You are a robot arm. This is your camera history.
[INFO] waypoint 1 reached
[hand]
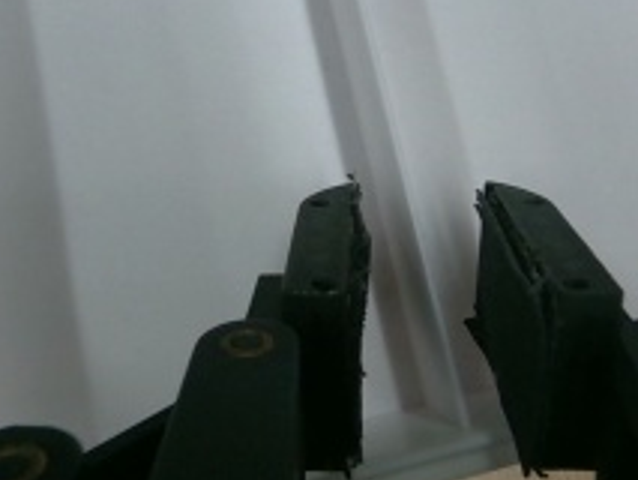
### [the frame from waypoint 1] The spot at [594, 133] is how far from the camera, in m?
0.178

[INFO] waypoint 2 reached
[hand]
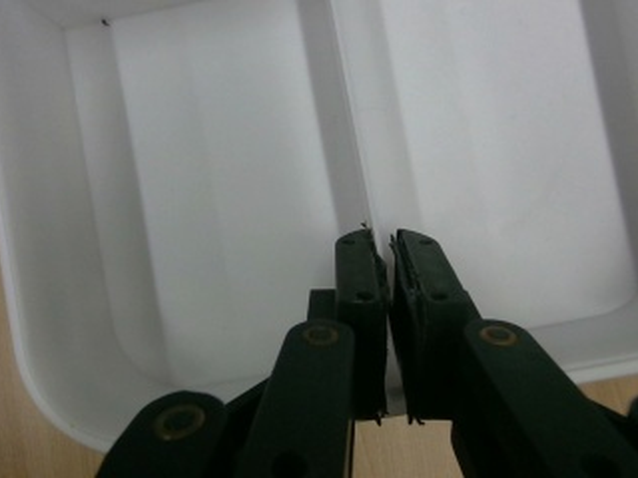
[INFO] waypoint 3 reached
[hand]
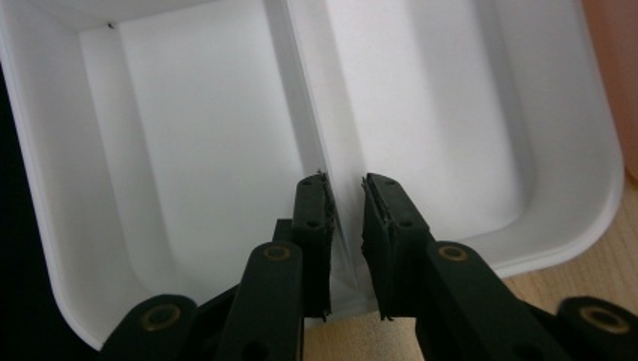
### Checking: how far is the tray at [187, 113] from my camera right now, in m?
0.101

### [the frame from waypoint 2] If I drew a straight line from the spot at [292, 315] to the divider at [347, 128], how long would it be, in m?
0.084

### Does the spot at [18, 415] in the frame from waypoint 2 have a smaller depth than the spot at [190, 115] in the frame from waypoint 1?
No.

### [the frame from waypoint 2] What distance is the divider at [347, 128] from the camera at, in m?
0.186

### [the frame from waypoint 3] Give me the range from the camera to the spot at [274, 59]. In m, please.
0.100

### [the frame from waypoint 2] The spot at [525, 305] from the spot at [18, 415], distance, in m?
0.255

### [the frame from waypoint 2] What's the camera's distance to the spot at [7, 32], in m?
0.166

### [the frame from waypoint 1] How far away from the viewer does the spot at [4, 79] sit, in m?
0.178

